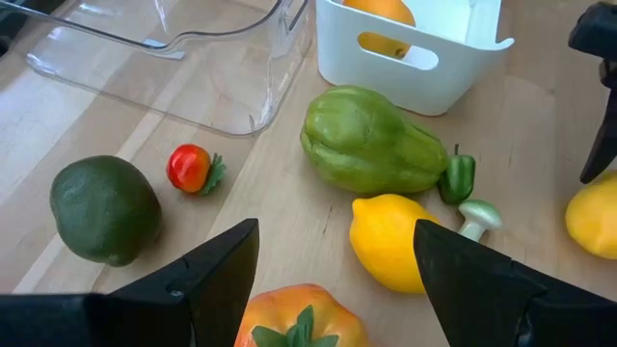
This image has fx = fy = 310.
Input: Claim one says the dull dark green avocado-like round is the smaller object; claim two says the small dark green pepper seen at (458, 177) is the smaller object. Which is wrong, claim one or claim two?
Output: Claim one
Input: Is the arm more likely to bump nearby things while moving the dull dark green avocado-like round than while moving the small dark green pepper seen at (458, 177)?
Output: Yes
Input: When the dull dark green avocado-like round is pulled away from the small dark green pepper seen at (458, 177), which side of the dull dark green avocado-like round goes last, right or left?
Output: Right
Input: After the wrist spins the camera 360 degrees about its viewing axis, where does the small shiny red strawberry seen at (189, 168) appear, right or left?
Output: Left
Input: If a pointer landed on the small shiny red strawberry seen at (189, 168) when it was meant for the small dark green pepper seen at (458, 177), which direction would correct it, right or left?
Output: Right
